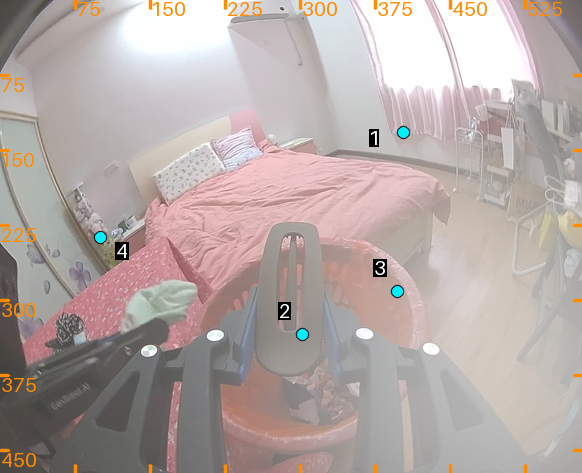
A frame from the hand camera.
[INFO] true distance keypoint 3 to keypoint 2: 0.17 m
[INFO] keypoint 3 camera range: 0.22 m
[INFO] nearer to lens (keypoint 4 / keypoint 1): keypoint 4
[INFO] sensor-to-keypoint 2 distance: 0.09 m
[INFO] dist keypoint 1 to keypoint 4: 3.26 m
